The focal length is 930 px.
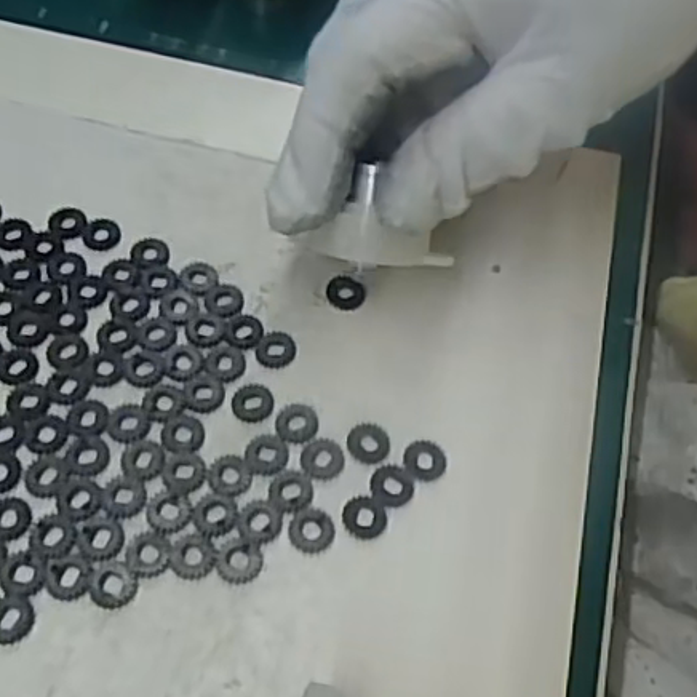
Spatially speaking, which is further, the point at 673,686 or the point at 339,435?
the point at 673,686

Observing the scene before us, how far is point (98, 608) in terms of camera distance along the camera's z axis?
212mm

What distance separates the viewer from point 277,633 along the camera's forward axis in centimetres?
21.0

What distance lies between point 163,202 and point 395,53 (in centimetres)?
8.9

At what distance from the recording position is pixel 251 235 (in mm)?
266

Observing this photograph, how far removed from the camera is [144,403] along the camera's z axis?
0.238m

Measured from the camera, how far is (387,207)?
0.744 ft

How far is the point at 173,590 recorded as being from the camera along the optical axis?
0.705 ft

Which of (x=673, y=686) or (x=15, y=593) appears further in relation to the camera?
(x=673, y=686)

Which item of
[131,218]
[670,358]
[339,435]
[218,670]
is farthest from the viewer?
[670,358]

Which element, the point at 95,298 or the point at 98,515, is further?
the point at 95,298

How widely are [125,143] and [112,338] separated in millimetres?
71

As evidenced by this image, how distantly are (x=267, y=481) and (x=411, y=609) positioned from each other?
1.77 inches

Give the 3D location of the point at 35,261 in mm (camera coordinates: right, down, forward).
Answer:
(-87, -24, 257)

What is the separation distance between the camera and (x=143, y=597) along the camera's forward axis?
0.214 m

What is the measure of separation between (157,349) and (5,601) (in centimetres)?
7.1

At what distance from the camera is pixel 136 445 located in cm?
23.2

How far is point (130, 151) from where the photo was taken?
0.282m

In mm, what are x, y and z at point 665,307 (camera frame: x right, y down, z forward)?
(133, -17, 390)

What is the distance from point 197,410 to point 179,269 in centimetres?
4.4

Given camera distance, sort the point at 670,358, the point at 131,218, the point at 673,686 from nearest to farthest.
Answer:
1. the point at 131,218
2. the point at 673,686
3. the point at 670,358

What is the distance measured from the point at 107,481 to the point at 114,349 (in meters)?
0.037

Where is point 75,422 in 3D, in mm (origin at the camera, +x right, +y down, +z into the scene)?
(-68, 18, 234)
